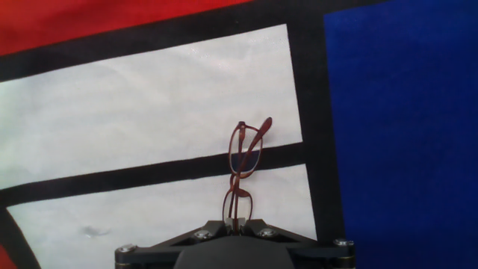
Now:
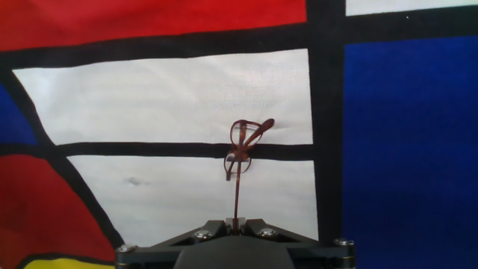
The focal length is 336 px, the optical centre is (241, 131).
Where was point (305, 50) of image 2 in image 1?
[284, 26]
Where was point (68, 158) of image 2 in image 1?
[8, 209]
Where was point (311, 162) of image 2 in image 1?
[303, 166]
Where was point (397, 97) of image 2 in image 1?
[384, 69]
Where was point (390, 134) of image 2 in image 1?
[383, 116]
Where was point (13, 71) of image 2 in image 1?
out of view
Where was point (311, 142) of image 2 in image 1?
[300, 139]
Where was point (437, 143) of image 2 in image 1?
[433, 120]
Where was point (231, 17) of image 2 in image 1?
out of view
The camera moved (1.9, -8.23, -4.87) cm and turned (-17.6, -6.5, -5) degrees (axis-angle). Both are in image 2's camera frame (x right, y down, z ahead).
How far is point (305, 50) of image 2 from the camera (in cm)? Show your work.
In image 1: (284, 26)
Lens distortion: small
Corrected for the turn = (284, 26) rotated by (17.6, 6.5, 5) degrees = (350, -101)
Shift in y = -101 - 50 = -151 px
Pixels from centre = -101 - 131 = -232 px
Depth = (focal length × move down - pixels from centre × move ahead) / shift = (336 × (-8.23) - (-232) × (-4.87)) / (-151) = (-2765.28 - 1129.84) / (-151) = -3895.12 / (-151) = 25.8 cm
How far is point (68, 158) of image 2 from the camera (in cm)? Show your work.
In image 1: (8, 209)
Lens distortion: small
Corrected for the turn = (8, 209) rotated by (17.6, 6.5, 5) degrees = (62, 85)
Shift in y = 85 - 158 = -73 px
Pixels from centre = 85 - 131 = -46 px
Depth = (focal length × move down - pixels from centre × move ahead) / shift = (336 × (-8.23) - (-46) × (-4.87)) / (-73) = (-2765.28 - 224.02) / (-73) = -2989.3 / (-73) = 40.9 cm
